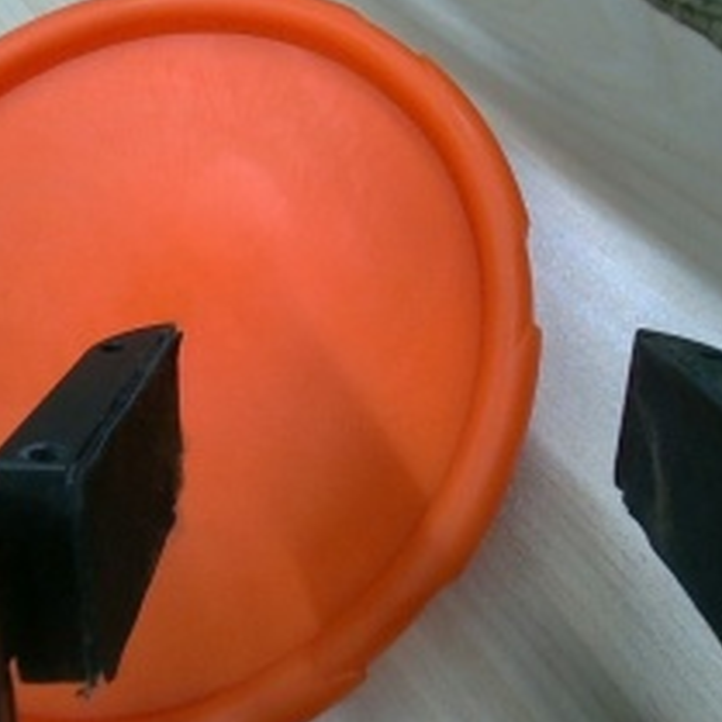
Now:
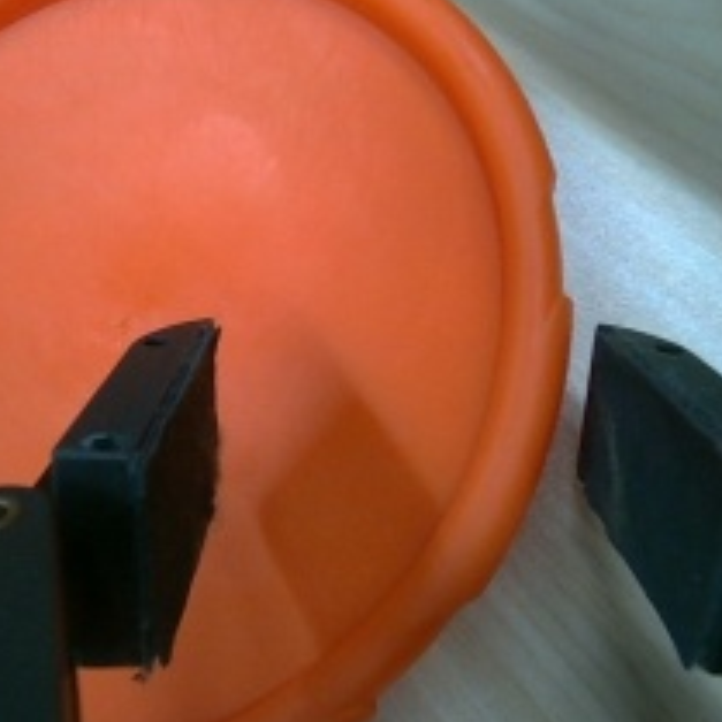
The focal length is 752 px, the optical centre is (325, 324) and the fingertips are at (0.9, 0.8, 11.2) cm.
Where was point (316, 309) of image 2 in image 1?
[318, 331]
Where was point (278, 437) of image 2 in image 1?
[280, 441]
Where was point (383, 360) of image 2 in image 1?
[378, 376]
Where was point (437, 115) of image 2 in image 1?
[428, 166]
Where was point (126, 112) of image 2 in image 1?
[149, 152]
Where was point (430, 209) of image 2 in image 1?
[420, 247]
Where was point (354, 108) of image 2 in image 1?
[355, 157]
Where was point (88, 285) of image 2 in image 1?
[109, 304]
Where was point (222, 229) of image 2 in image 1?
[234, 258]
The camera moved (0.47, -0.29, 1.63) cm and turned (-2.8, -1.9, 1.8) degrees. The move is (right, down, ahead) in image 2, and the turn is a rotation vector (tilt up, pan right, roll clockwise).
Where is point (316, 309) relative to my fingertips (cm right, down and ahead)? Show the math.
In image 1: (318, 331)
Lens distortion: small
Corrected for the turn = (318, 331) rotated by (2.8, 1.9, -1.8) degrees = (343, 294)
Shift in x = 343 - 316 = 27 px
Pixels from centre = 343 - 325 = 18 px
Depth = (focal length * move right - pixels from centre * move ahead) / shift = (752 * 0.47 - 18 * 1.63) / 27 = (353.44 - 29.34) / 27 = 324.1 / 27 = 12.0 cm
Right of the camera = (x - centre x) * depth / focal length = (316 - 325) * 12.0 / 752 = -0.1 cm
Down from the camera = (y - centre y) * depth / focal length = (309 - 324) * 12.0 / 752 = -0.2 cm
From the fingertips = (right, down, depth) - fingertips = (-0.1, -0.2, 12.0) - (0.9, 0.8, 11.2) = (-1.0, -1.0, 0.8) cm
If I closed now, would that point be between the fingertips? maybe
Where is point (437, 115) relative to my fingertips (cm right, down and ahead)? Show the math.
In image 1: (428, 166)
Lens distortion: small, but the shift is too small to rely on once the turn is undone
Estimated depth ~ 12.3 cm
Right of the camera = (x - centre x) * depth / focal length = (437 - 325) * 12.3 / 752 = 1.8 cm
Down from the camera = (y - centre y) * depth / focal length = (115 - 324) * 12.3 / 752 = -3.4 cm
From the fingertips = (right, down, depth) - fingertips = (1.8, -3.4, 12.3) - (0.9, 0.8, 11.2) = (0.9, -4.2, 1.1) cm
If I closed now, would that point be between the fingertips? no
